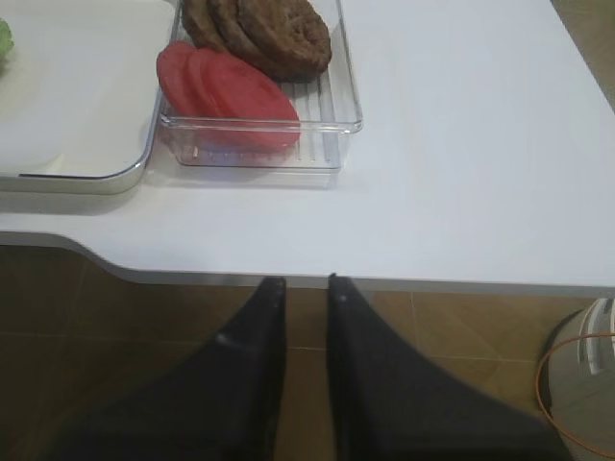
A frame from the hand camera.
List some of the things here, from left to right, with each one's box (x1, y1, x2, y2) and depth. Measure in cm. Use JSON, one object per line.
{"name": "green lettuce", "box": [0, 18, 14, 61], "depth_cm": 36.1}
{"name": "white tray", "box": [0, 0, 175, 193], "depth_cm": 36.5}
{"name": "red tomato slice", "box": [157, 41, 200, 117], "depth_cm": 31.4}
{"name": "clear plastic container", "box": [161, 0, 362, 172], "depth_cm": 39.4}
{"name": "brown meat patty", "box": [182, 0, 228, 52], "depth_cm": 35.8}
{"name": "red tomato slice", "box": [204, 54, 300, 150], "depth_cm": 33.2}
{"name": "brown meat patty", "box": [209, 0, 294, 81], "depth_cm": 36.2}
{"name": "brown meat patty", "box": [237, 0, 332, 80], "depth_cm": 38.3}

